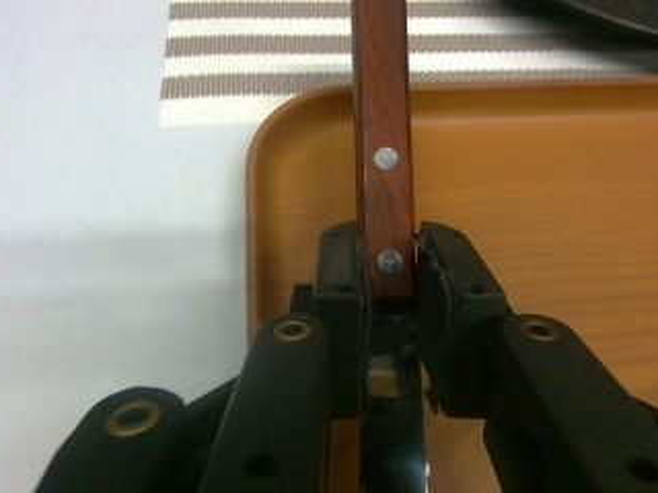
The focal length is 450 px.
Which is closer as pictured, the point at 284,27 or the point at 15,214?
the point at 15,214

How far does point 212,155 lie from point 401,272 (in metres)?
0.095

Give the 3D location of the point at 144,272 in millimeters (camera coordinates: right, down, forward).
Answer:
(-56, 8, 138)

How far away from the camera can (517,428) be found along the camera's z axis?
6.4 cm

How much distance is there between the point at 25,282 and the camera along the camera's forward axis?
13.6cm

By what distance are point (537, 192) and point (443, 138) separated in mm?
38

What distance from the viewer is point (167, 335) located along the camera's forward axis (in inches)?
5.11

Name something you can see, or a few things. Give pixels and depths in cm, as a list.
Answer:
- placemat (251,50): 18.3 cm
- knife (381,124): 9.7 cm

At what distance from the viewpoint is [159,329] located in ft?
0.428

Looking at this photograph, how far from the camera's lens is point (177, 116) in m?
0.166

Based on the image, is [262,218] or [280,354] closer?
[280,354]

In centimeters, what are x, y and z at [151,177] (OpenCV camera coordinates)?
(-6.0, -2.3, 15.3)

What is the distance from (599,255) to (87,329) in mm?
160

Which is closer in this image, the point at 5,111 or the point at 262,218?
the point at 262,218

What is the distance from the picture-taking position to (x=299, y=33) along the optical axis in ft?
0.617

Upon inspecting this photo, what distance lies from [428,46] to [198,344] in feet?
0.494

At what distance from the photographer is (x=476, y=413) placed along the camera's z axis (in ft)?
0.256

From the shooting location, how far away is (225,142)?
0.161 metres
